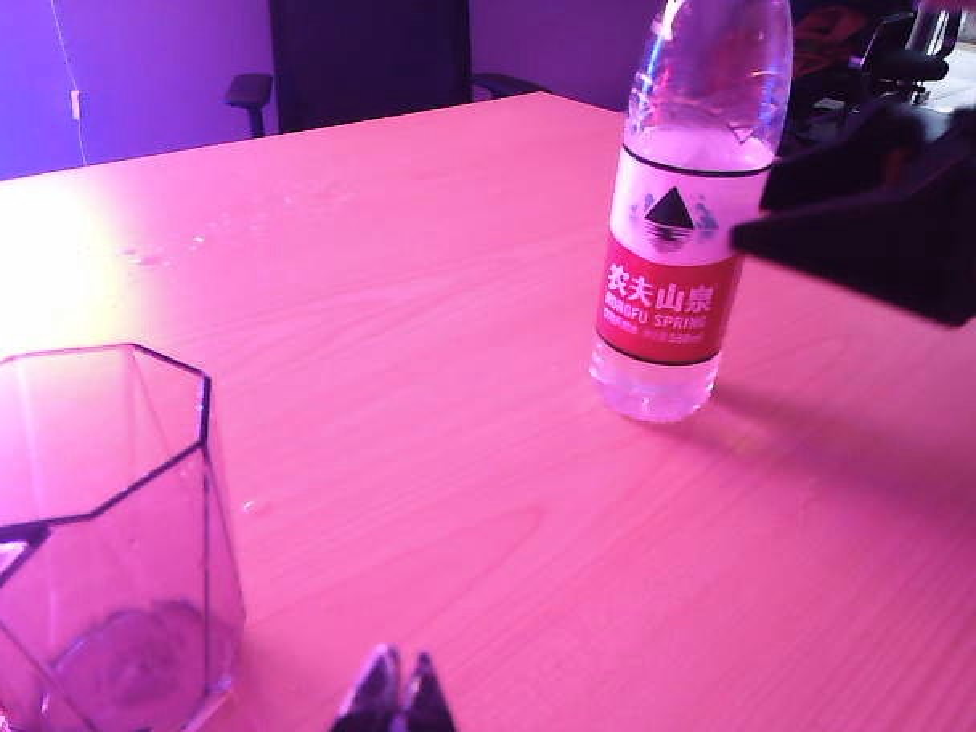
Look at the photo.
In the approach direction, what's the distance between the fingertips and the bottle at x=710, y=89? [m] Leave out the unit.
0.225
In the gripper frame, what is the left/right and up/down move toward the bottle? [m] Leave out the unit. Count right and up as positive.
(+0.093, +0.045)
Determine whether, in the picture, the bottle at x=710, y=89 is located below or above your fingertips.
above
